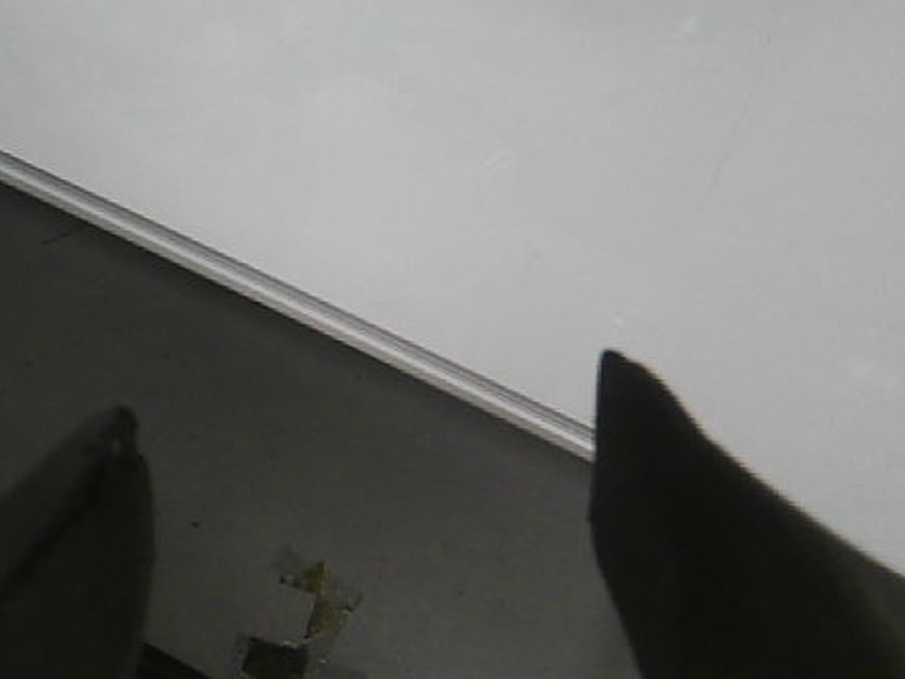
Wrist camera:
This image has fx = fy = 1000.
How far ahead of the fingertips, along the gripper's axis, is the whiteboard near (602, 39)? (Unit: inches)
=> 10.9
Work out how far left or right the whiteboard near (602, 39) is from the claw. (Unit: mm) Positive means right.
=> 87
